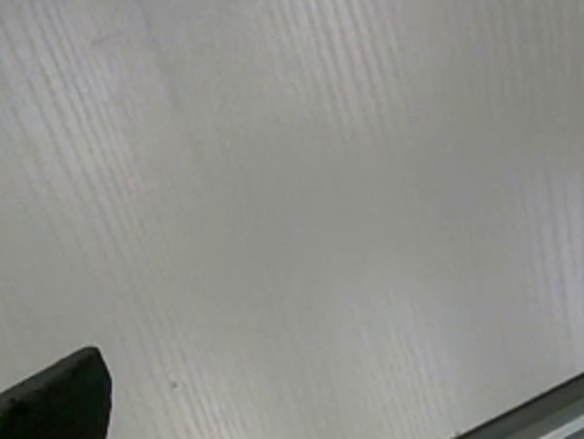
### How far from the camera would you say the spot at pixel (x=124, y=211) is? A rough figure will do.
From the viewpoint of this photo, the spot at pixel (x=124, y=211) is 30 centimeters away.

### Does the spot at pixel (x=206, y=142) sit beyond the 20 centimeters mark from the camera?
Yes

### I'm checking: the spot at pixel (x=66, y=66) further than 20 centimeters from the camera?
Yes

### Checking: how far is the spot at pixel (x=491, y=86) from my camera right now? A rough figure will do.
In this image, the depth of the spot at pixel (x=491, y=86) is roughly 33 centimeters.

### What's the camera depth reading for the spot at pixel (x=439, y=162)? A rough figure will do.
From where the picture was taken, the spot at pixel (x=439, y=162) is about 34 centimeters away.

